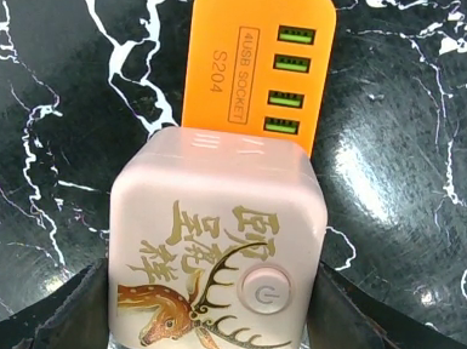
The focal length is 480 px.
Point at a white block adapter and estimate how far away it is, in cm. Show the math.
Position in the image: (218, 217)
Edges: (111, 233), (318, 259)
Span in the image = sqrt((318 - 111)^2 + (259 - 233)^2) = 209 px
Real span: about 5.4 cm
Depth = focal length * real span / span in the image = 480 * 5.4 / 209 = 12.4 cm
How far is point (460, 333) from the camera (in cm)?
22.2
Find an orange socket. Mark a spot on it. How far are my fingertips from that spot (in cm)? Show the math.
Where the fingertips would meet: pixel (209, 272), depth: about 14.9 cm
Orange socket: pixel (262, 35), depth: about 16.1 cm
Forward = object depth - fingertip depth = 16.1 - 14.9 = 1.2 cm
Right of the fingertips: about 1.8 cm
Down from the fingertips: about -7.9 cm
Straight-line distance = sqrt(forward^2 + right^2 + down^2) = sqrt(1.2^2 + 1.8^2 + (-7.9)^2) = 8.2 cm
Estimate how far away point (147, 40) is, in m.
0.20
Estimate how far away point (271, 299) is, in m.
0.12
